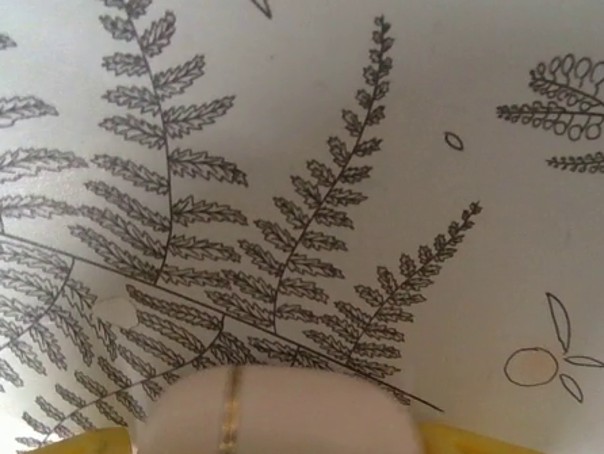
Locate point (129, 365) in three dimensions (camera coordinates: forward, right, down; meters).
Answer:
(0.088, -0.030, 0.024)

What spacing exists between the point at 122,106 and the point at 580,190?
0.210ft

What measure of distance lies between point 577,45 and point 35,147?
7.3 centimetres

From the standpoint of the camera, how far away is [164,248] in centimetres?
7.9

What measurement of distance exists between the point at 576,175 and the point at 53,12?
7.3cm

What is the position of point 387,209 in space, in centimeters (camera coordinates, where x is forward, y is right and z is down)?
(7.7, 1.2, -0.2)

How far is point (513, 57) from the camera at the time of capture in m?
0.07

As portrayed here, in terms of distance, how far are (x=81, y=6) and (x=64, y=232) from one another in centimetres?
3.2

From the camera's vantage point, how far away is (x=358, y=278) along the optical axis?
0.08 m

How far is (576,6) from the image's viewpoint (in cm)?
6.7

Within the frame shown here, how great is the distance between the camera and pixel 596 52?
2.70 inches

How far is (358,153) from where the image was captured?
7.4cm

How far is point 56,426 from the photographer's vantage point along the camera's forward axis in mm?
93

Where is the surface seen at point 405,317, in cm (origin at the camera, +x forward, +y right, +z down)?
(8.4, 1.6, 1.4)

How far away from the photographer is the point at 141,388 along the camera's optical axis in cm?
9.0

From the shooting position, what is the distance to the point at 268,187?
0.247ft
